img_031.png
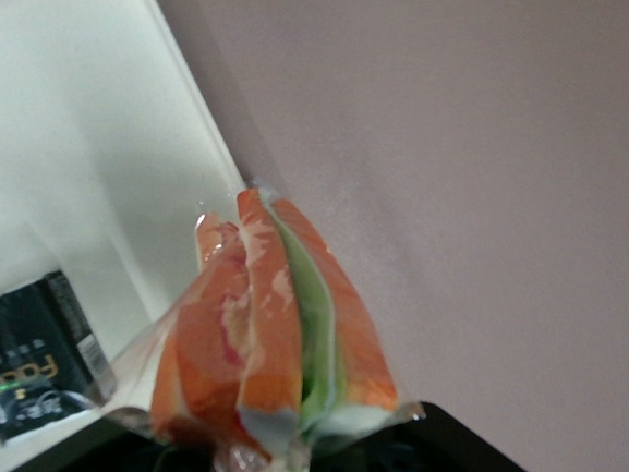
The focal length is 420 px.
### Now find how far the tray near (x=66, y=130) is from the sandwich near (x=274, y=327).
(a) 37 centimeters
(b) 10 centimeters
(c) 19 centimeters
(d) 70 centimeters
(c)

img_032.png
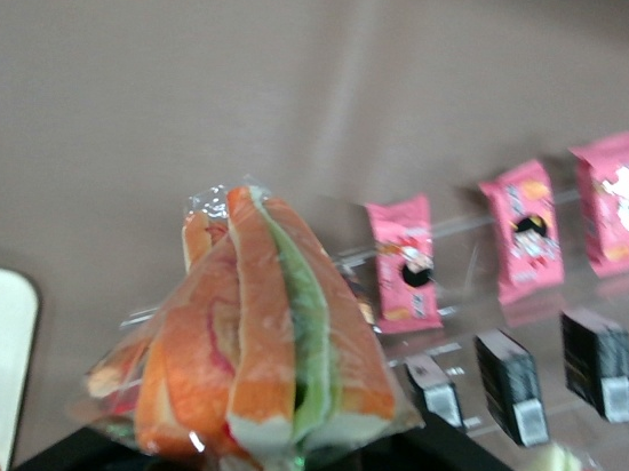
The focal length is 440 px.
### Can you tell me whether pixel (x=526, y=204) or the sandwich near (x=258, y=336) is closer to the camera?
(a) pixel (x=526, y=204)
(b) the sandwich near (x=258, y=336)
(b)

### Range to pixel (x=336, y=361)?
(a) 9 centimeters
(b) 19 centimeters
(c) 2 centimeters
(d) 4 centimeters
(a)

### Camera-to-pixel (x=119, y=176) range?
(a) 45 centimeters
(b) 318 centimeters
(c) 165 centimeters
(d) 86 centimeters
(a)

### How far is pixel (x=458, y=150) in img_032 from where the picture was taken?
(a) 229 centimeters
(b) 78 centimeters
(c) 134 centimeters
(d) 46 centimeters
(d)

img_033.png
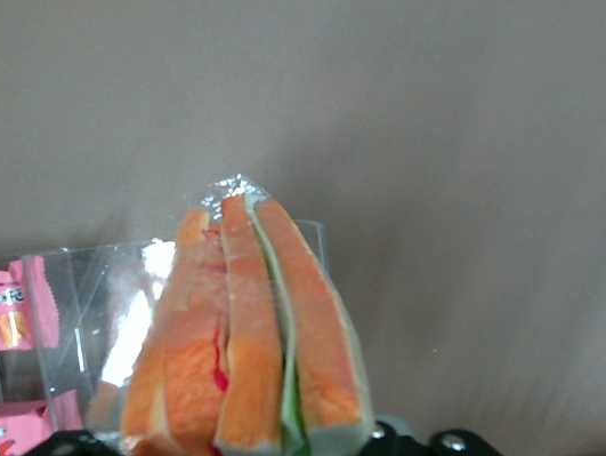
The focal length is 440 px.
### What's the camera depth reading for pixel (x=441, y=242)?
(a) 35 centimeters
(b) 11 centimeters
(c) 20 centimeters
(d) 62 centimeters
(a)

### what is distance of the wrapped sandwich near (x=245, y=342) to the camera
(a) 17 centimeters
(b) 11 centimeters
(b)

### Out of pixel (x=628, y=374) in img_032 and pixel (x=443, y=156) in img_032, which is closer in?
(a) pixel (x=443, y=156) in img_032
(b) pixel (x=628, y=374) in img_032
(b)

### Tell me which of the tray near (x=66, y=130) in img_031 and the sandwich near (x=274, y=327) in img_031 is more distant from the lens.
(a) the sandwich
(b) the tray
(b)

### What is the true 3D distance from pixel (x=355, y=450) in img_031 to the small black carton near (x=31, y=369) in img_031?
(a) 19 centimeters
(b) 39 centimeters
(a)

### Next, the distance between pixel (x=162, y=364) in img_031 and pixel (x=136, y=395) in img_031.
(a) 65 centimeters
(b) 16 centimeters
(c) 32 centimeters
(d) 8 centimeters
(b)

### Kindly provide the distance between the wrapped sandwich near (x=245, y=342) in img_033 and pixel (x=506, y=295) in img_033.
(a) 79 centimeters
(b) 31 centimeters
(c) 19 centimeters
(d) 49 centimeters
(b)

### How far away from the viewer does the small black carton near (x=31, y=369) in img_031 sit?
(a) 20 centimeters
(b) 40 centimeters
(a)

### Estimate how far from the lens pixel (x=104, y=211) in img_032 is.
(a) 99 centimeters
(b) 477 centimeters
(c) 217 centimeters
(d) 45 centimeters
(d)

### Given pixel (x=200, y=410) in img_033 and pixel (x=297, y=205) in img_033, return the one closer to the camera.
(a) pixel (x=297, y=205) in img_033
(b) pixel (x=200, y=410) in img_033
(b)

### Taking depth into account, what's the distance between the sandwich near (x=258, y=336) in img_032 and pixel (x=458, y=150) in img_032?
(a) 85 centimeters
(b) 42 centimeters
(b)

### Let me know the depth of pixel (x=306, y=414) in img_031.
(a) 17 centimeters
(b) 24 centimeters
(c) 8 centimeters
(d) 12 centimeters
(c)

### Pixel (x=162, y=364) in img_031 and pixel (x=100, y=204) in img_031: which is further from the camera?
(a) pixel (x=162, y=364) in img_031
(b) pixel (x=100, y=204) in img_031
(b)

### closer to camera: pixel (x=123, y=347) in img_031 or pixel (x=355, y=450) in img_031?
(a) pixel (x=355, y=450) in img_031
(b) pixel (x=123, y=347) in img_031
(a)

